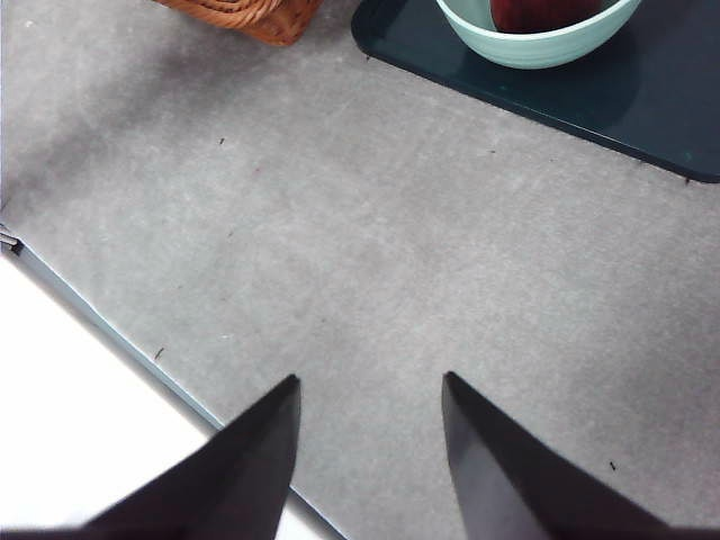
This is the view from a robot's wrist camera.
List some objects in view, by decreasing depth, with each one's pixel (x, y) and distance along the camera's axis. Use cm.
1. light green bowl: [471, 20]; 30.7 cm
2. dark tray: [650, 93]; 28.1 cm

